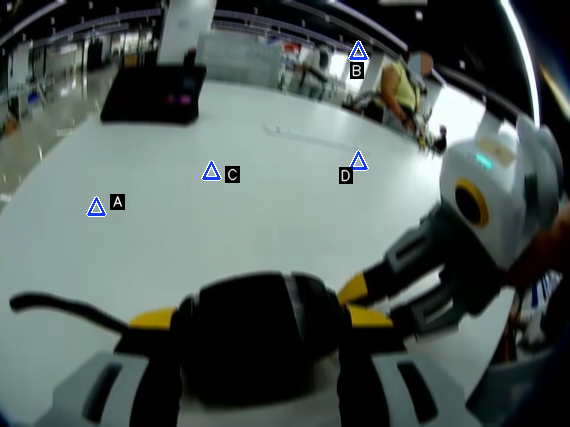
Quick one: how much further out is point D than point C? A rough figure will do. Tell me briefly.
Relative to point C, point D is further back by 8 inches.

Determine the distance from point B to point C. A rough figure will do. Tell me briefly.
A string stretched from point B to point C would measure 292 inches.

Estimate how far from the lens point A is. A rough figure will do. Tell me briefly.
From the viewpoint of this photo, point A is 7 inches away.

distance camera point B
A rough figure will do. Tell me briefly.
The estimated depth of point B from the camera is 195 inches.

